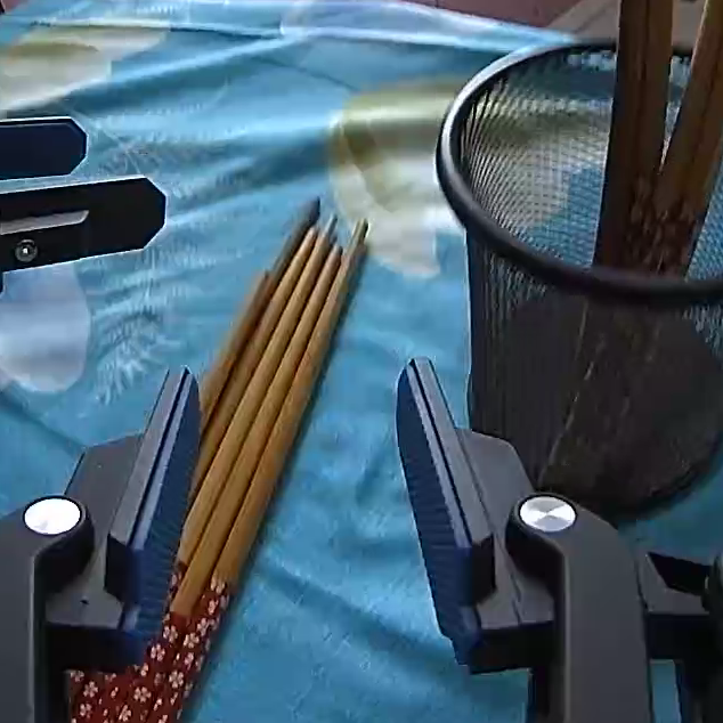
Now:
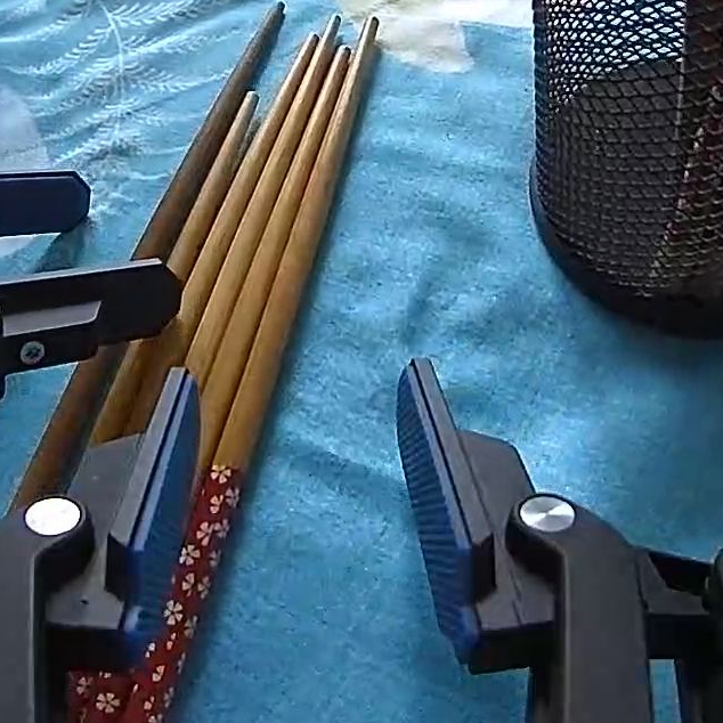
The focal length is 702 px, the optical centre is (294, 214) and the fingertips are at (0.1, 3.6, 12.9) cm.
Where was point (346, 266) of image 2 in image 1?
[321, 437]
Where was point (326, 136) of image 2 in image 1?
[317, 326]
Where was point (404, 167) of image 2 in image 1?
[374, 358]
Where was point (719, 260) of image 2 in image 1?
[594, 461]
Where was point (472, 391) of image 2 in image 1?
[405, 540]
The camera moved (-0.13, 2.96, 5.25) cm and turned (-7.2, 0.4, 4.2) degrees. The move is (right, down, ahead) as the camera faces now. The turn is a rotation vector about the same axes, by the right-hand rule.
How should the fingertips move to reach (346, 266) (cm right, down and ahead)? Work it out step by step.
In image 1: (321, 437)
Lens distortion: too large to triangulate
Depth by eye ≈ 16.4 cm
Right of the camera = (x − centre x) × depth / focal length = (346 − 294) × 16.4 / 702 = 1.2 cm
Down from the camera = (y − centre y) × depth / focal length = (266 − 214) × 16.4 / 702 = 1.2 cm
Offset = (right, down, depth) − fingertips = (1.2, 1.2, 16.4) − (0.1, 3.6, 12.9) = (1.1, -2.4, 3.5) cm
Between the fingers? no
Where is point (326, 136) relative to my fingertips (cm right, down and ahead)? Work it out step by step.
In image 1: (317, 326)
Lens distortion: small
Without the rotation = (317, 326) rotated by (7.2, -0.4, -4.2) degrees = (317, 235)
Disparity in y = 235 − 136 = 99 px
Pixels from centre = 235 − 214 = 21 px
Depth = (focal length × move down − pixels from centre × move ahead) / disparity = (702 × 2.96 − 21 × 5.25) / 99 = (2077.92 − 110.25) / 99 = 1967.67 / 99 = 19.9 cm
Right of the camera = (x − centre x) × depth / focal length = (326 − 294) × 19.9 / 702 = 0.9 cm
Down from the camera = (y − centre y) × depth / focal length = (136 − 214) × 19.9 / 702 = -2.2 cm
Offset = (right, down, depth) − fingertips = (0.9, -2.2, 19.9) − (0.1, 3.6, 12.9) = (0.8, -5.8, 7.0) cm
Between the fingers? no
